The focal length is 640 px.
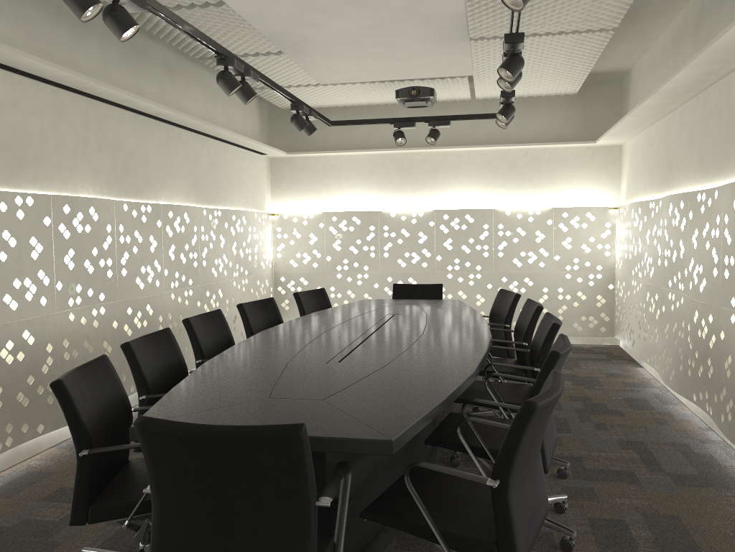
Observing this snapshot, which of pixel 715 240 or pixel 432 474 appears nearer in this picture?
pixel 432 474

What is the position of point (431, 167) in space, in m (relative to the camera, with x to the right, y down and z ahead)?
(0.68, -1.15, 6.76)

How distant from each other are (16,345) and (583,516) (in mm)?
2801

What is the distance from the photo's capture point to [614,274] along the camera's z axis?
6.35m

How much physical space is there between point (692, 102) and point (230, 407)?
3684 millimetres

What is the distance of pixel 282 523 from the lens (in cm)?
149

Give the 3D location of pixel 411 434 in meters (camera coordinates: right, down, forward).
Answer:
(0.12, 0.43, 1.73)

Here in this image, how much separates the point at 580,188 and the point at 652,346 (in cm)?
214

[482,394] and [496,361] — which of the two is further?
[496,361]

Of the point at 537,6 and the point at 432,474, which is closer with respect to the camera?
the point at 432,474

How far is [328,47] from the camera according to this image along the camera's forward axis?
3340mm

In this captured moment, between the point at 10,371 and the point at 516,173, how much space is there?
5.01 metres

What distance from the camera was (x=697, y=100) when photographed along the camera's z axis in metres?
4.02

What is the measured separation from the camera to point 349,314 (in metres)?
4.10

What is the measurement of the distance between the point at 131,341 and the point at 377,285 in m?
4.51

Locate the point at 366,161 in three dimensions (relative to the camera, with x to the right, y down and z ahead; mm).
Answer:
(-16, -1239, 6889)

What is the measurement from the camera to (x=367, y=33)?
3.12 m

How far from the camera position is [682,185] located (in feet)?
14.2

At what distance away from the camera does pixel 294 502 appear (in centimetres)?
148

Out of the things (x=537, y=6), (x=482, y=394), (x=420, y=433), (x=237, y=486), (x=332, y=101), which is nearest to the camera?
(x=237, y=486)

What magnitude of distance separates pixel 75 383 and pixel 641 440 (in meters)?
2.96

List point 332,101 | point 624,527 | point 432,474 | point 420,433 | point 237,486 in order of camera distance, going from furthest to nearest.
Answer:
point 332,101 → point 420,433 → point 624,527 → point 432,474 → point 237,486

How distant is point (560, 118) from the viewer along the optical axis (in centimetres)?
648
